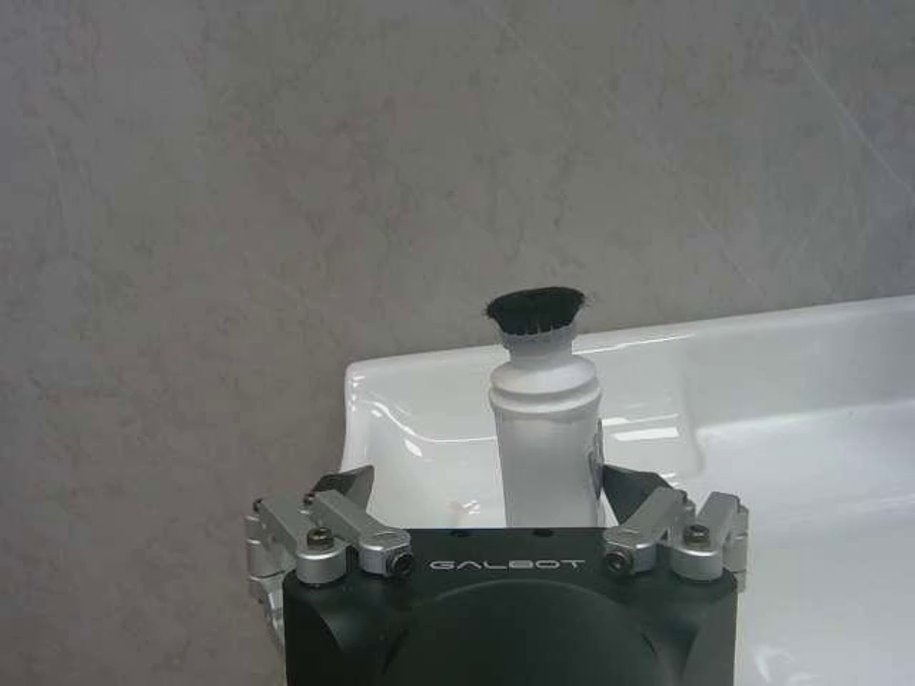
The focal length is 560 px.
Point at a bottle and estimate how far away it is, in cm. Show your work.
Pixel: (545, 393)
Edges: (494, 410), (598, 406)
Span in the image = sqrt((598 - 494)^2 + (410 - 406)^2) = 104 px
Actual span ≈ 3.5 cm
Depth = focal length * actual span / span in the image = 560 * 3.5 / 104 = 18.8 cm
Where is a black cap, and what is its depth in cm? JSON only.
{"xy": [538, 310], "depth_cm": 18.4}
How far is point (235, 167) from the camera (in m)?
0.33
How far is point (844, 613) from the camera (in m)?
0.29
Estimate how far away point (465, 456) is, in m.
0.35
